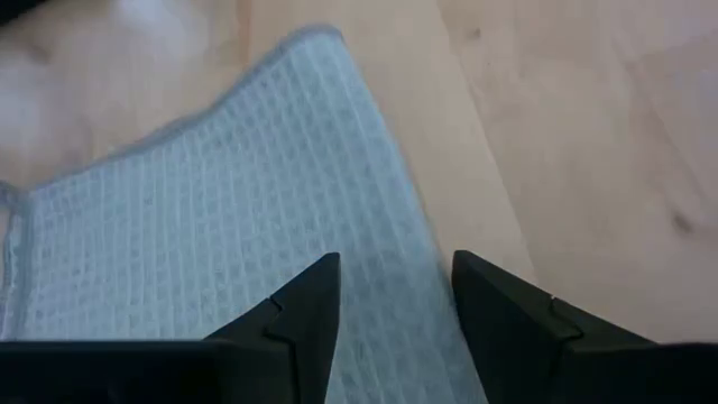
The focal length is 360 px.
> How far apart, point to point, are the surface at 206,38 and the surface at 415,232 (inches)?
Looks like 6 in.
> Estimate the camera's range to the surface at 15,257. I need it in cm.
18 cm from the camera.
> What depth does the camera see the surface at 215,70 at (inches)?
Around 7 in.
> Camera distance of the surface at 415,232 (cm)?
Maybe 12 cm.
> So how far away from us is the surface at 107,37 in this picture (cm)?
That's 23 cm.
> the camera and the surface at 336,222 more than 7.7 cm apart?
Yep
